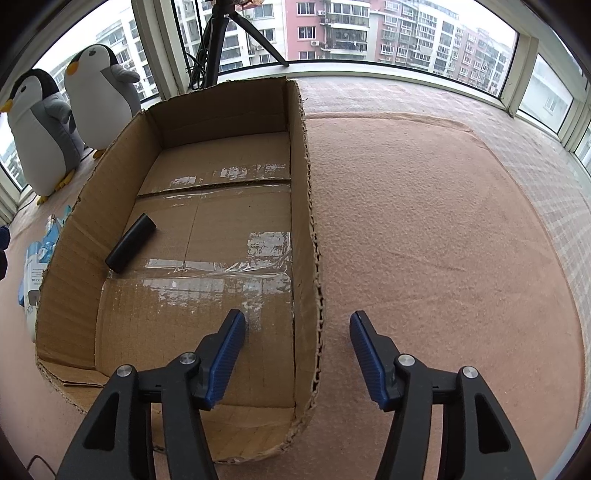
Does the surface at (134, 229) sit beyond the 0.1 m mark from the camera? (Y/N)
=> Y
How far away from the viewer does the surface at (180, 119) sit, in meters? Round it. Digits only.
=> 0.16
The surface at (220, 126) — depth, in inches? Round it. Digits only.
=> 7
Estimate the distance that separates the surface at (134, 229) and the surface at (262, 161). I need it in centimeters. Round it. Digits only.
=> 11
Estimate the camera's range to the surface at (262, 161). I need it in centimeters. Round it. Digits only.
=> 17
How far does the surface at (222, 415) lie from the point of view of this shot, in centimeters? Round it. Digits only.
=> 9
